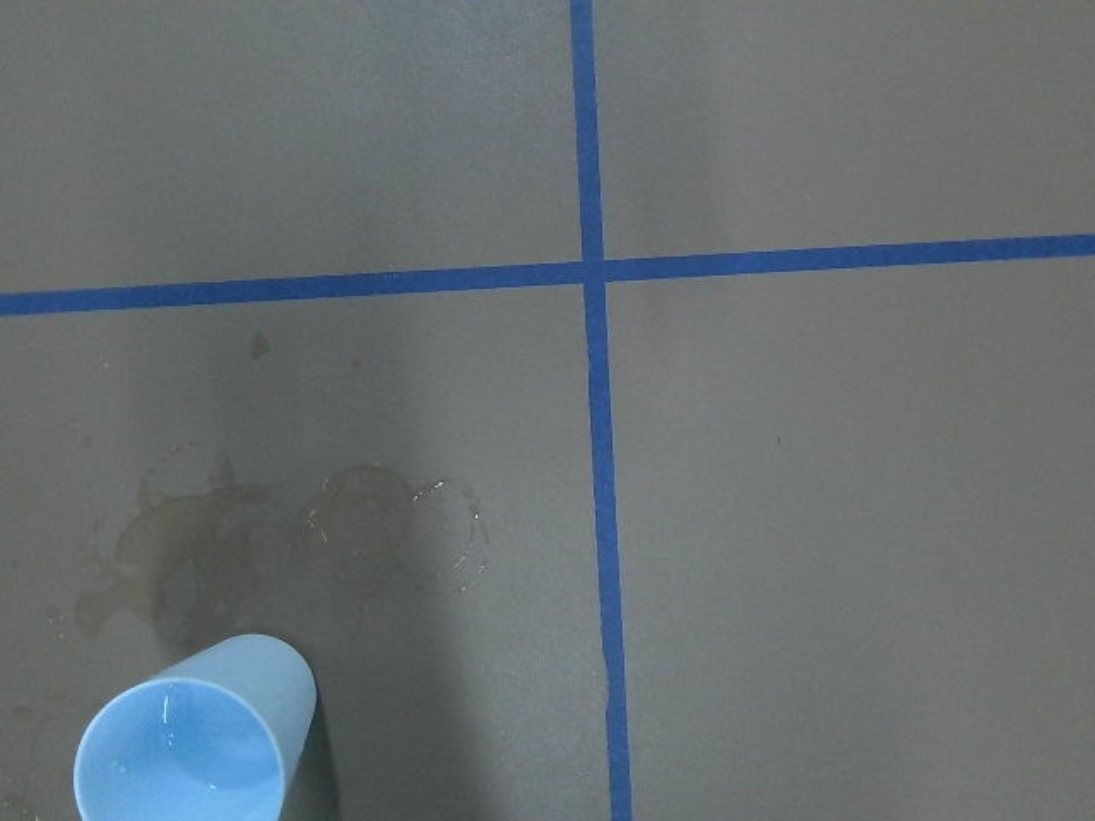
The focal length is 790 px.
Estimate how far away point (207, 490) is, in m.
0.36
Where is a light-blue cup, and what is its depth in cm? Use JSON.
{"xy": [202, 743], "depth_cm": 35.0}
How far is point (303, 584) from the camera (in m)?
0.37
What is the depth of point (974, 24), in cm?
36.3
